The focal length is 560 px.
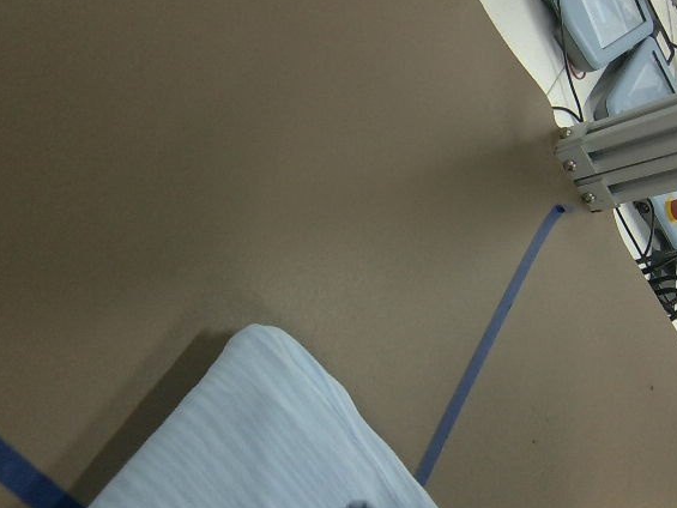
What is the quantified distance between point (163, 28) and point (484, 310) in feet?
0.804

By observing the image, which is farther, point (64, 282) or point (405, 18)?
point (405, 18)

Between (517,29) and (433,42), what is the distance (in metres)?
0.321

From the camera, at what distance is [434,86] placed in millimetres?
363

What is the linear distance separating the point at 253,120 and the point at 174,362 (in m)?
0.122

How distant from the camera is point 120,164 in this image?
231mm

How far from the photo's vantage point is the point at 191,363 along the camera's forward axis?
0.773ft

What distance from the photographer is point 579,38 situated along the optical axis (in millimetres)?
661

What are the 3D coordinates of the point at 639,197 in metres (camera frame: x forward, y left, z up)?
(0.416, -0.225, 0.043)

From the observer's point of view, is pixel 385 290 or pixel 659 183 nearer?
pixel 385 290

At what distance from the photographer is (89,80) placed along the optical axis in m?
0.229

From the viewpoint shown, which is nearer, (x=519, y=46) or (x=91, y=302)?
(x=91, y=302)

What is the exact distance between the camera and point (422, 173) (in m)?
0.342

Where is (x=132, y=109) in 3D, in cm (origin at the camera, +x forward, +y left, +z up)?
(23.8, 8.8, 6.2)

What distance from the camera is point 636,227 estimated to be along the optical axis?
0.700 m

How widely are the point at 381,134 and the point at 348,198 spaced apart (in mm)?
51

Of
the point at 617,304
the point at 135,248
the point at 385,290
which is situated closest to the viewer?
the point at 135,248

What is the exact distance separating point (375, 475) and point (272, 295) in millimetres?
98

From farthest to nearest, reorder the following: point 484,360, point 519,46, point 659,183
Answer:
point 519,46, point 659,183, point 484,360

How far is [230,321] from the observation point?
0.817 ft

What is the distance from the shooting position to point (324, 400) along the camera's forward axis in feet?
0.822

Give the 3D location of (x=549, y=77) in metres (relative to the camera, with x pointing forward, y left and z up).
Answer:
(0.660, -0.251, 0.210)

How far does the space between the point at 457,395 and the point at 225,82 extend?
0.708 ft
